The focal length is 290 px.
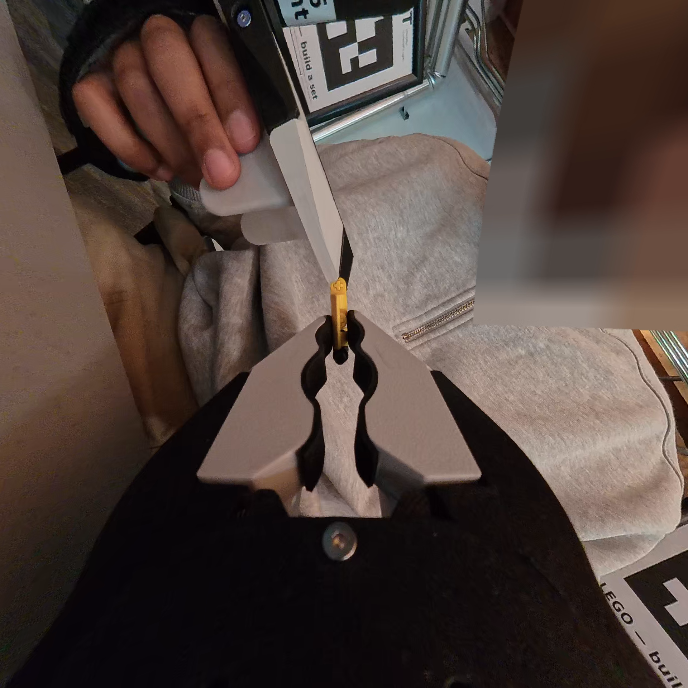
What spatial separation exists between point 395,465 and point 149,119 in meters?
0.185

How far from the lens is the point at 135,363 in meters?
0.168

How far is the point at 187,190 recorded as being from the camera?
0.239 meters

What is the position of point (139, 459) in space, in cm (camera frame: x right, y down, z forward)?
(-7.7, 4.4, 10.9)

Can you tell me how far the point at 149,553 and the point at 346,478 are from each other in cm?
13.9

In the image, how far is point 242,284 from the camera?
198 mm

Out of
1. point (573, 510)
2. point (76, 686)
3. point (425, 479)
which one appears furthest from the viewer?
point (573, 510)

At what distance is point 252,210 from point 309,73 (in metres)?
0.657

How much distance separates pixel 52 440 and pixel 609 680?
12.8 centimetres

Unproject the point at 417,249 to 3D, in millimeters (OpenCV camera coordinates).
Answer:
(69, -87, 268)

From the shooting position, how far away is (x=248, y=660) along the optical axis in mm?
38

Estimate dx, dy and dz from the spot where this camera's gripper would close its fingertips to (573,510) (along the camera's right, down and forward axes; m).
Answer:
(0.164, 0.133, 0.054)

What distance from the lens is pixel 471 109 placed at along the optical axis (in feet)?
8.621

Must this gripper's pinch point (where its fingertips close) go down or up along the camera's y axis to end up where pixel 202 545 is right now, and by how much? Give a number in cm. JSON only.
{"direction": "down", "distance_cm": 4.9}

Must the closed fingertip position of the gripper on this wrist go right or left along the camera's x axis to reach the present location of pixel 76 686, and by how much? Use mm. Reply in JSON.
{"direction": "left", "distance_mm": 34}

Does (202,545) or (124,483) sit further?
(124,483)

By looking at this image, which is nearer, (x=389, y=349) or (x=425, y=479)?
(x=425, y=479)

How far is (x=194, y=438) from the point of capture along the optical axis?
0.073 meters

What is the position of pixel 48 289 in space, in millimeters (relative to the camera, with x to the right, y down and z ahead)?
(-106, -20, 104)

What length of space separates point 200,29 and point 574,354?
12.53 inches

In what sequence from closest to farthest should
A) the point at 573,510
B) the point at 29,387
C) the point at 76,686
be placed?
the point at 76,686 < the point at 29,387 < the point at 573,510

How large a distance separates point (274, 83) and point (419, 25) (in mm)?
736

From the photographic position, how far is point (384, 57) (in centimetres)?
60.0

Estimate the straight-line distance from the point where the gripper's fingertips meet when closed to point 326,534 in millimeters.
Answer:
112

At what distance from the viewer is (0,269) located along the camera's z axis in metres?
0.091

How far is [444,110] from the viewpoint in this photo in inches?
104.48

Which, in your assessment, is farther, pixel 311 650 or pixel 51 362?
pixel 51 362
